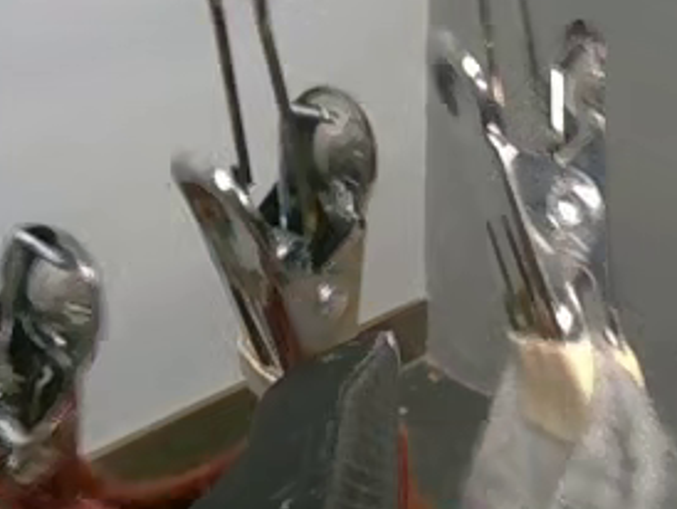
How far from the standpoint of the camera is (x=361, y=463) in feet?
0.275

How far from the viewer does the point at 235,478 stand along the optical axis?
0.078 meters

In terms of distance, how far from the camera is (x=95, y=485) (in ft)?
0.621

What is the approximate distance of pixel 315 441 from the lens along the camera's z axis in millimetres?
80
